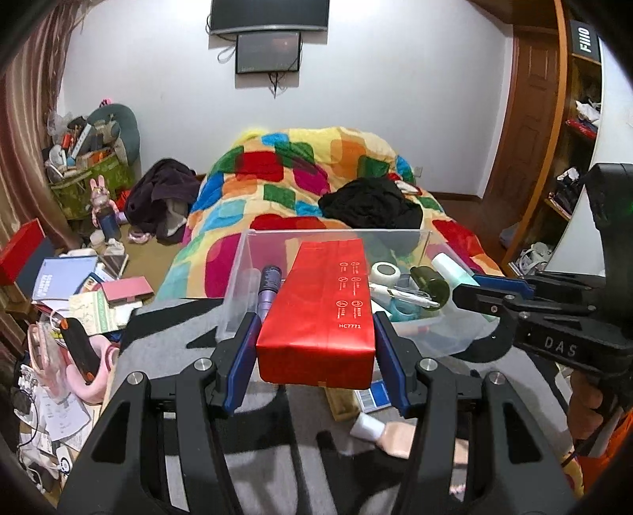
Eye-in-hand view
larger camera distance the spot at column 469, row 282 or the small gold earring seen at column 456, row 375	No small gold earring in this image.
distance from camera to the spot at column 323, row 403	18.4 centimetres.
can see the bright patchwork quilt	Yep.
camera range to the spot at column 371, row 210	65.6 centimetres.
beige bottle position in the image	column 390, row 434
